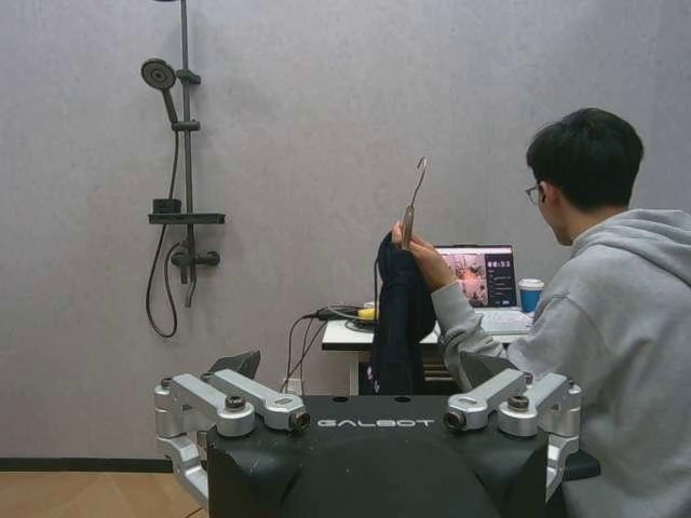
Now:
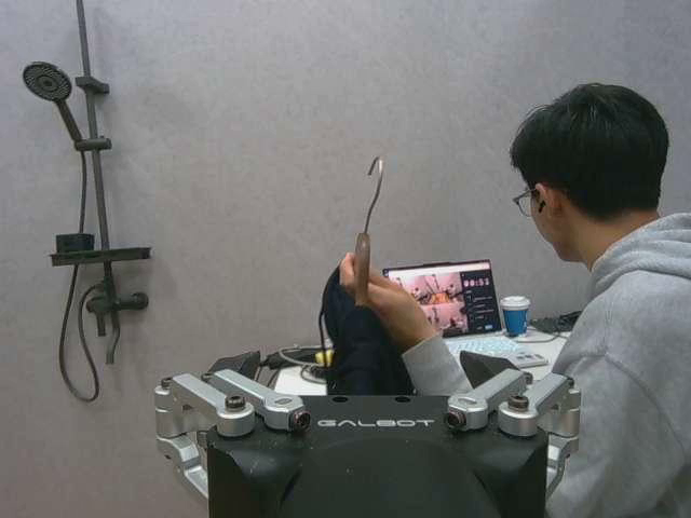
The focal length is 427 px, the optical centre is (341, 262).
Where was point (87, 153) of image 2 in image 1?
[181, 133]
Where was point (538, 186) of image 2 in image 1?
[542, 182]
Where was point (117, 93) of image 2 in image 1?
[206, 84]
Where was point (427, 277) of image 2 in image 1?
[456, 256]
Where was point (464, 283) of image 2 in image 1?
[488, 263]
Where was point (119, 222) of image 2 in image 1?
[201, 192]
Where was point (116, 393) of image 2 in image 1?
[188, 333]
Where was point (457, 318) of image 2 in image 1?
[479, 292]
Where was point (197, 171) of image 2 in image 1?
[267, 153]
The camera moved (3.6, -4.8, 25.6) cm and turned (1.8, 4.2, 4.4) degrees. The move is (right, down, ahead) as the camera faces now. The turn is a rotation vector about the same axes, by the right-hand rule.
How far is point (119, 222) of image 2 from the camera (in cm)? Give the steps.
Match in image 1: (201, 192)
Lens distortion: small
Corrected for the turn = (201, 192) rotated by (-1.8, -4.2, -4.4) degrees = (162, 216)
Parallax in x = 162 - 119 = 43 px
Pixels from centre = 162 - 341 = -179 px
Depth = (focal length * move right - pixels from centre * move ahead) / parallax = (427 * 3.6 - (-179) * 25.6) / 43 = (1537.2 - (-4582.4)) / 43 = 6119.6 / 43 = 142.3 cm
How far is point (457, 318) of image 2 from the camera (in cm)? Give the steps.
Match in image 1: (479, 292)
Lens distortion: small
Corrected for the turn = (479, 292) rotated by (-1.8, -4.2, -4.4) degrees = (448, 295)
Parallax in y = 295 - 318 = -23 px
Pixels from centre = 295 - 262 = 33 px
Depth = (focal length * move down - pixels from centre * move ahead) / parallax = (427 * (-4.8) - 33 * 25.6) / (-23) = (-2049.6 - 844.8) / (-23) = -2894.4 / (-23) = 125.8 cm
